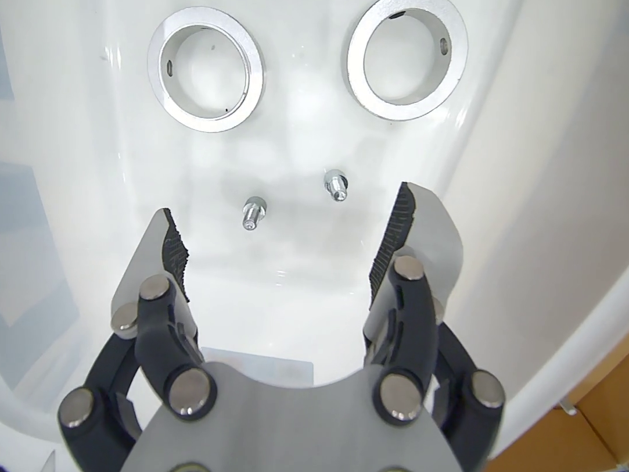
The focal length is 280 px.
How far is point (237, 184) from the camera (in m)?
0.157
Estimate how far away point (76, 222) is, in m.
0.173
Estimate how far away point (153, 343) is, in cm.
7.0
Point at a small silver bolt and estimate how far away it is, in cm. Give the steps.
Location: (254, 210)
Edges: (253, 230), (255, 196)
Apparent size = √((255 - 253)² + (230 - 196)²) = 34 px
Physical size ≈ 2.0 cm
Distance from the camera = focal length × physical size / apparent size = 280 × 2.0 / 34 = 16.5 cm
